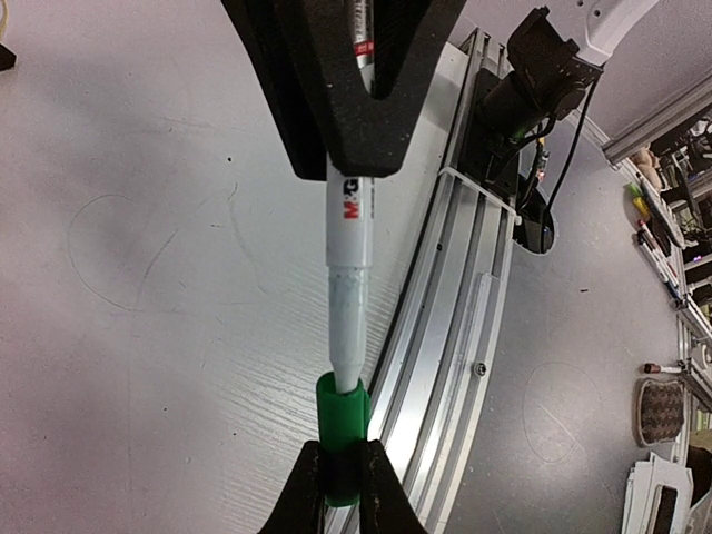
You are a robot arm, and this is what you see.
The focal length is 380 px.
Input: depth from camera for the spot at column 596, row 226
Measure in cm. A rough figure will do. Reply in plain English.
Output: In this image, the depth of the spot at column 596, row 226 is roughly 42 cm.
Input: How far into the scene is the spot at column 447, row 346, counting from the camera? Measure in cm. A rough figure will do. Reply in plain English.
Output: From where the picture was taken, the spot at column 447, row 346 is about 28 cm away.
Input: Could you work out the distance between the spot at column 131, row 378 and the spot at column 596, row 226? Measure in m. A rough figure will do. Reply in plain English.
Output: A string stretched from the spot at column 131, row 378 to the spot at column 596, row 226 would measure 0.52 m.
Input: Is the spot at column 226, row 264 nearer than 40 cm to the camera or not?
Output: yes
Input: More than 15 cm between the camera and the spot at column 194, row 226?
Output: yes
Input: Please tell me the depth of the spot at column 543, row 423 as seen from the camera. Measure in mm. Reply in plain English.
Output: Along the camera's viewing axis, the spot at column 543, row 423 is 284 mm out.
